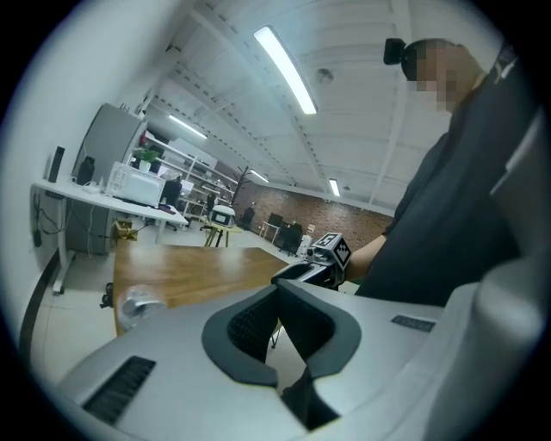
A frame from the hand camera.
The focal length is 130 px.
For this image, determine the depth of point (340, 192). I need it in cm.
451.3 centimetres
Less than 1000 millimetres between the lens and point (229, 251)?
yep
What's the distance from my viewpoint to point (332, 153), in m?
2.706 metres
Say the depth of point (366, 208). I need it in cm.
418.2 centimetres
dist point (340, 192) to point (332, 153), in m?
2.171 metres
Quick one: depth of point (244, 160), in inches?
196.9 inches
